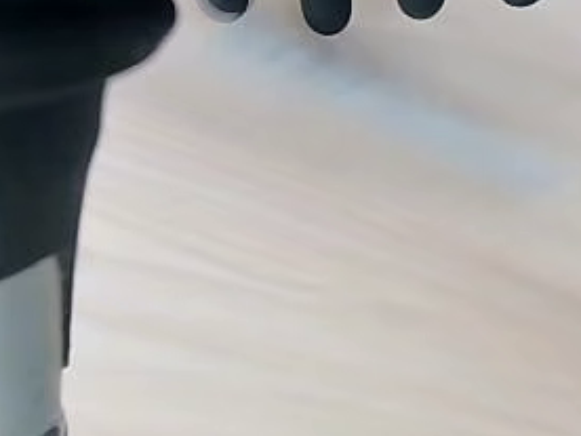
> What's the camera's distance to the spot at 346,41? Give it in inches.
It's about 14.3 inches away.
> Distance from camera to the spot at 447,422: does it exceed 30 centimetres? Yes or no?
Yes.
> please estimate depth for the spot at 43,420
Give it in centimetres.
Around 13.0 centimetres.
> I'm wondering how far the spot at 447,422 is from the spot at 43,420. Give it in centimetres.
I'd say 58.8 centimetres.
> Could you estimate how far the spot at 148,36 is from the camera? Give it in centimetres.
6.3 centimetres from the camera.
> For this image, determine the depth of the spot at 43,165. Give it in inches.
Estimated at 2.7 inches.
